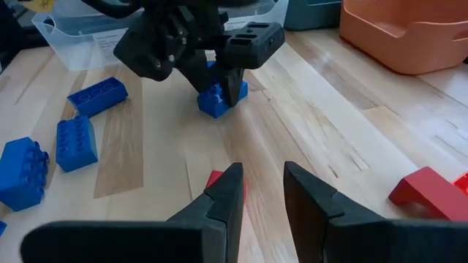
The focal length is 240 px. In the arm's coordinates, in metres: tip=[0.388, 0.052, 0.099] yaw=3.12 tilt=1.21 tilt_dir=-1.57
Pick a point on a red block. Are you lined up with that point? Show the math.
Red block: at (423, 188)
Where the gripper would land, going straight down: (262, 262)
Gap right in the picture ≈ 0.126 m
Gap up in the picture ≈ 0.039 m
Picture right, in the arm's axes = (cos(yaw), sin(yaw)) = (cos(3.12), sin(3.12)) = (-1.000, 0.022)
Picture up, in the arm's axes = (-sin(yaw), cos(yaw)) = (-0.022, -1.000)
Move = gap right · picture right + gap up · picture up = 0.126 · (-1.000, 0.022) + 0.039 · (-0.022, -1.000) = (-0.127, -0.036) m
New position = tip + move = (0.388, 0.052) + (-0.127, -0.036) = (0.261, 0.016) m
Length of the move = √((-0.127)² + (-0.036)²) = 0.132 m
Lined up (within 0.02 m)? 0.132 ≥ 0.02, so no
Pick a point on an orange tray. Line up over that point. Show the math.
Orange tray: at (410, 32)
Where the gripper would land, going straight down: (262, 262)
Gap right in the picture ≈ 0.210 m
Gap up in the picture ≈ 0.248 m
Picture right, in the arm's axes = (cos(yaw), sin(yaw)) = (cos(3.12), sin(3.12)) = (-1.000, 0.022)
Picture up, in the arm's axes = (-sin(yaw), cos(yaw)) = (-0.022, -1.000)
Move = gap right · picture right + gap up · picture up = 0.210 · (-1.000, 0.022) + 0.248 · (-0.022, -1.000) = (-0.215, -0.243) m
New position = tip + move = (0.388, 0.052) + (-0.215, -0.243) = (0.173, -0.191) m
Length of the move = √((-0.215)² + (-0.243)²) = 0.324 m
Lined up to begin with (within 0.02 m)? 0.324 ≥ 0.02, so no
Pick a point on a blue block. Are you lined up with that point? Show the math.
Blue block: at (95, 98)
Where the gripper would land, going straight down: (262, 262)
Gap right in the picture ≈ -0.198 m
Gap up in the picture ≈ 0.184 m
Picture right, in the arm's axes = (cos(yaw), sin(yaw)) = (cos(3.12), sin(3.12)) = (-1.000, 0.022)
Picture up, in the arm's axes = (-sin(yaw), cos(yaw)) = (-0.022, -1.000)
Move = gap right · picture right + gap up · picture up = -0.198 · (-1.000, 0.022) + 0.184 · (-0.022, -1.000) = (0.194, -0.188) m
New position = tip + move = (0.388, 0.052) + (0.194, -0.188) = (0.582, -0.136) m
Length of the move = √(0.194² + (-0.188)²) = 0.270 m
Lined up (within 0.02 m)? 0.270 ≥ 0.02, so no
